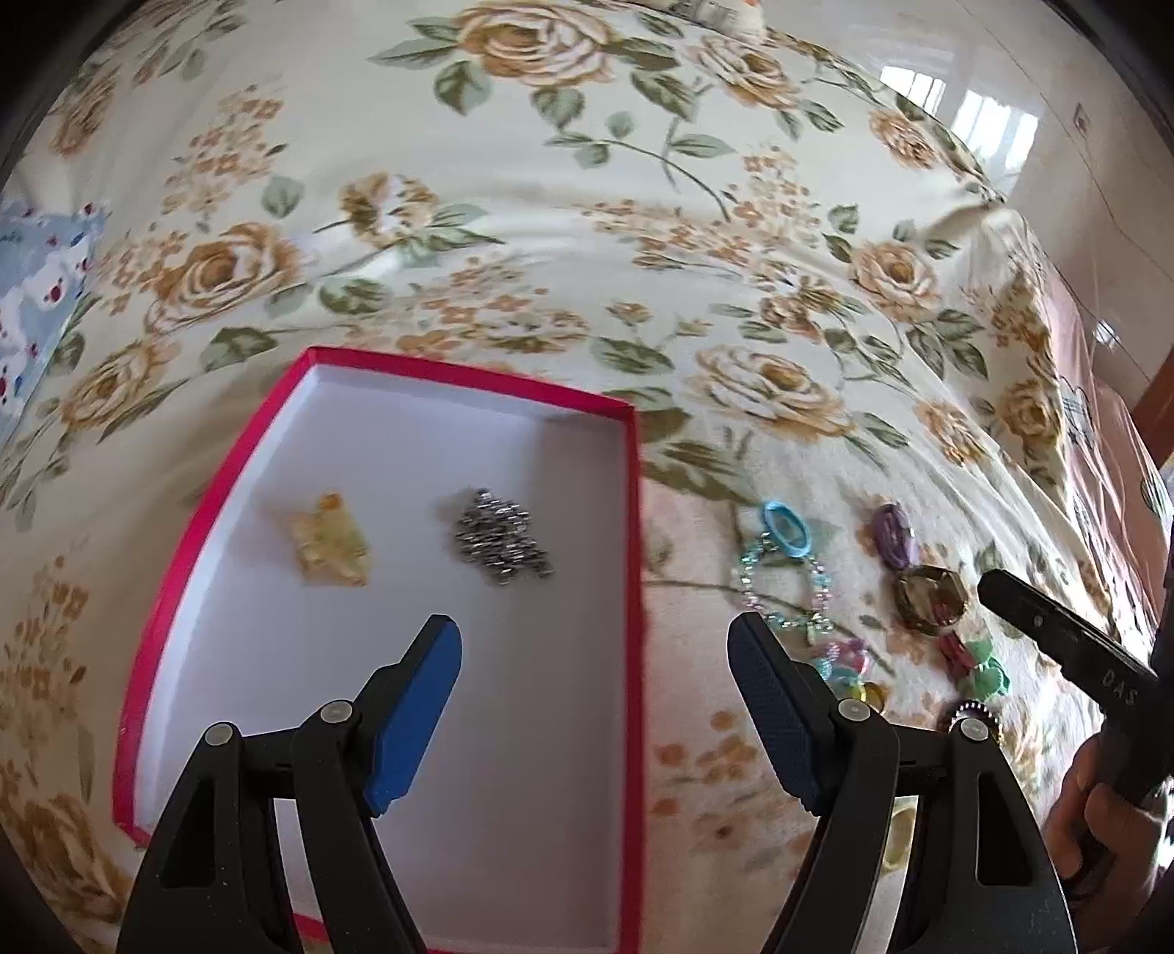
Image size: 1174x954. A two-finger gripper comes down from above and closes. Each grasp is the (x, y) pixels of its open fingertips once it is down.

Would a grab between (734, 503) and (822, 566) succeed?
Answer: Yes

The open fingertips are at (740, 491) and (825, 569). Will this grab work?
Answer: Yes

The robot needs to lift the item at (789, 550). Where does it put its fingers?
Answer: [[748, 498], [815, 567]]

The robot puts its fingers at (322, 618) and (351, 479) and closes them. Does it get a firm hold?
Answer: Yes

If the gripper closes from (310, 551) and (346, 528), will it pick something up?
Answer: No

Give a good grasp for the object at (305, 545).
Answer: [[290, 575], [379, 525]]

